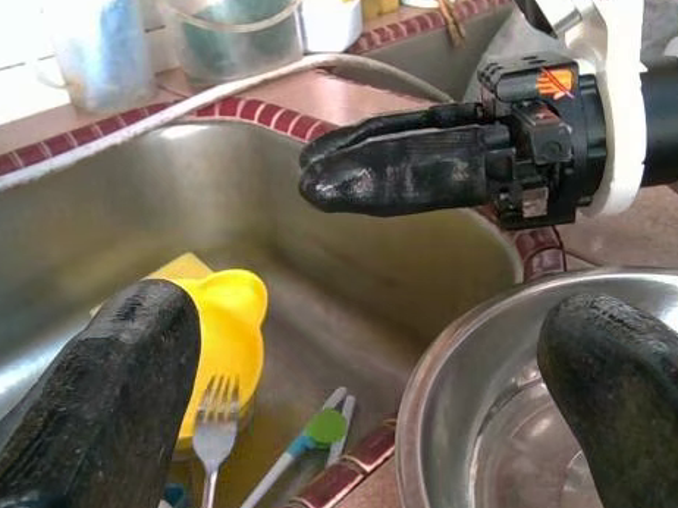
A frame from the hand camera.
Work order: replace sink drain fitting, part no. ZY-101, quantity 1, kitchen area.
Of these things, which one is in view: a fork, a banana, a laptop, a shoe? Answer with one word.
Fork
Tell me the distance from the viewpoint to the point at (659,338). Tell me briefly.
The point at (659,338) sits about 3.2 inches away.
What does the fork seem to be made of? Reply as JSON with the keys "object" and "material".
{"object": "fork", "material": "metal"}
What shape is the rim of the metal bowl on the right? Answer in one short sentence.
The rim of the bowl is round.
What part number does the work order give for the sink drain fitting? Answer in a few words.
Part no. ZY-101
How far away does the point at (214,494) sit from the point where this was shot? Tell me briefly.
The depth is 13.6 inches.
